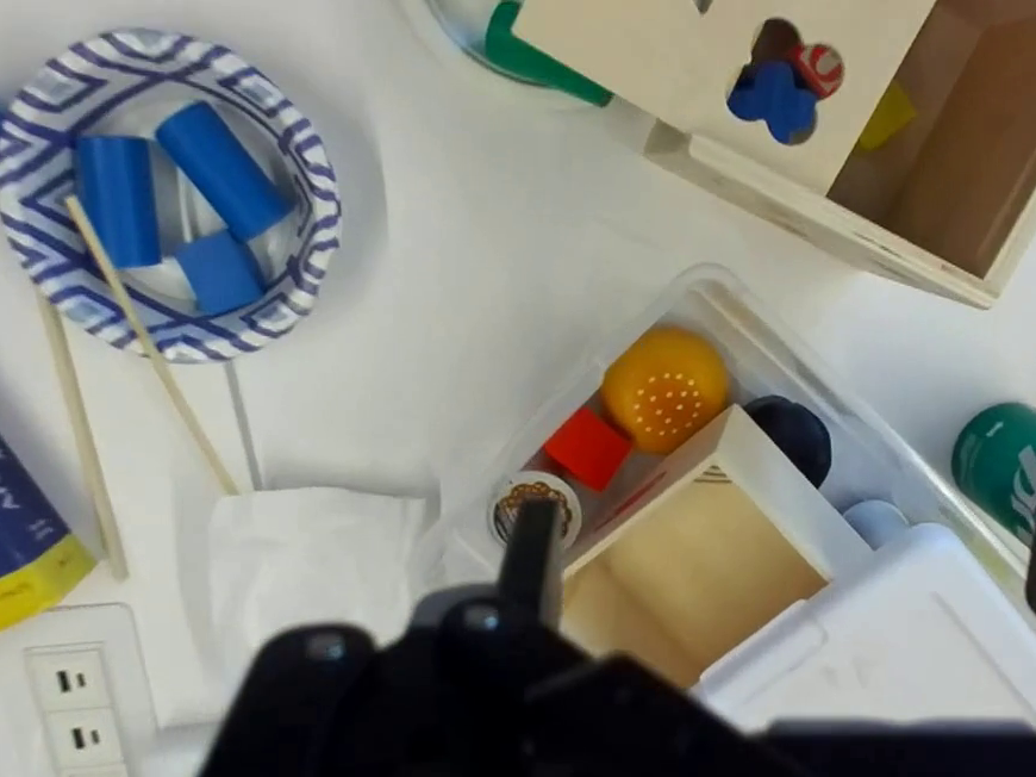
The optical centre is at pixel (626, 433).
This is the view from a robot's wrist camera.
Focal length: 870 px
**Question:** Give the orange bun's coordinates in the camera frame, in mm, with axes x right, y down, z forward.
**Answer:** 20, -25, 461

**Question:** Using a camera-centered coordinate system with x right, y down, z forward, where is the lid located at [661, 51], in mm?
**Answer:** 12, -140, 322

